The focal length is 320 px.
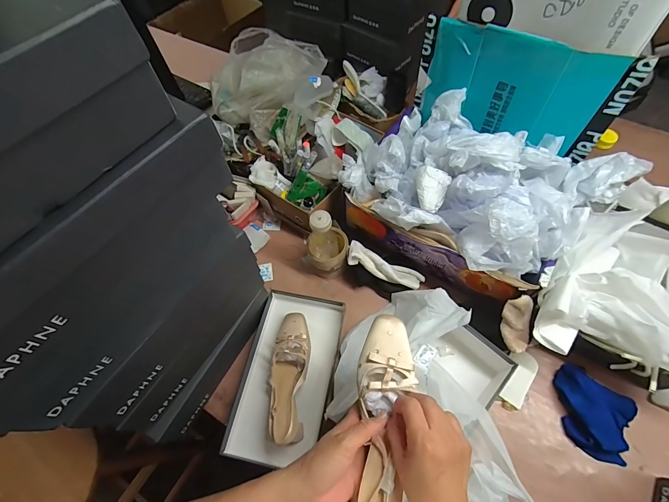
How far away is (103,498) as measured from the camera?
2.662 ft

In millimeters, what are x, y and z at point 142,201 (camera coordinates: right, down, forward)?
(-171, -44, 285)

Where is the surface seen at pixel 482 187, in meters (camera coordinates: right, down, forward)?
(0.234, -0.101, 0.509)

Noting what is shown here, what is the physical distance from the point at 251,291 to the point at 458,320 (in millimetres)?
363

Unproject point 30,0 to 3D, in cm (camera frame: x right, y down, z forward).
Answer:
(-25.6, -21.1, 27.0)

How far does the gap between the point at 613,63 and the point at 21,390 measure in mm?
835

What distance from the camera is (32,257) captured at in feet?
0.766

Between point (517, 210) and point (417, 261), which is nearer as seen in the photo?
point (517, 210)

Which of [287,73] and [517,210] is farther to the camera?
[287,73]

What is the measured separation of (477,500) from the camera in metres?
0.402

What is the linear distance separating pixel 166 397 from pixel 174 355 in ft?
0.292

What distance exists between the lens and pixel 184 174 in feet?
1.009

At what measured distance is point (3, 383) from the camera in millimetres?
265

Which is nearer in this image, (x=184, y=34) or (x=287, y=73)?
(x=287, y=73)

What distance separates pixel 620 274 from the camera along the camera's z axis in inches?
19.39

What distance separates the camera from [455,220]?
0.591 m

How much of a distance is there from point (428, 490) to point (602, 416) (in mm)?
428

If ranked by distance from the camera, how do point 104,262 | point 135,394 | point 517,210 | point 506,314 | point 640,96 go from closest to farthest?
point 104,262
point 135,394
point 517,210
point 506,314
point 640,96

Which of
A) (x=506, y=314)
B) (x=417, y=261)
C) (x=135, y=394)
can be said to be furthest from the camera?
(x=417, y=261)

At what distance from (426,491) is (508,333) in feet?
1.142

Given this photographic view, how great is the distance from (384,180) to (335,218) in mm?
172

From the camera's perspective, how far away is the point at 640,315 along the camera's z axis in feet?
1.579

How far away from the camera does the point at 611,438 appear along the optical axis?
1.732ft
